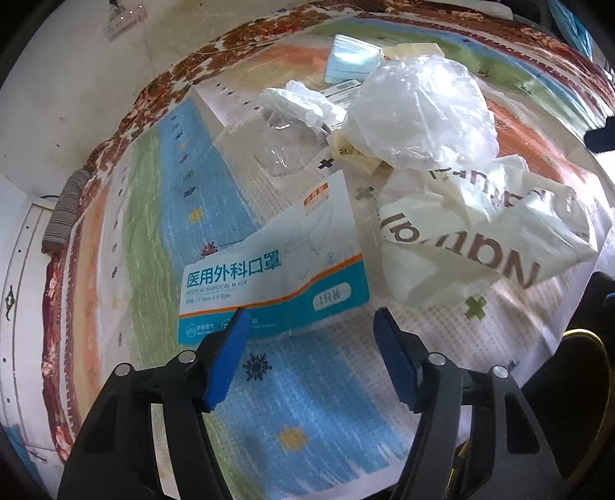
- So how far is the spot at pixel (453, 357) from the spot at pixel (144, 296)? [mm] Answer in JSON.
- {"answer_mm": 307}
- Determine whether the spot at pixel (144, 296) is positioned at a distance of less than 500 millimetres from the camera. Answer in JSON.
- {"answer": true}
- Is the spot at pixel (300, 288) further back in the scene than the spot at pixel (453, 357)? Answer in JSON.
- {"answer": true}
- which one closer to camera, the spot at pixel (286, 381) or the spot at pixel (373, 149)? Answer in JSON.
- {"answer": "spot at pixel (373, 149)"}
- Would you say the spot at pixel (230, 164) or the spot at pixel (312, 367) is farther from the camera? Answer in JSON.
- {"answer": "spot at pixel (230, 164)"}
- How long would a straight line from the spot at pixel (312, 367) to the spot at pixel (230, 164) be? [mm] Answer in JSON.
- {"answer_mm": 241}
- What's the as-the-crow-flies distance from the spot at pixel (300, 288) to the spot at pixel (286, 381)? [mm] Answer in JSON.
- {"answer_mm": 67}
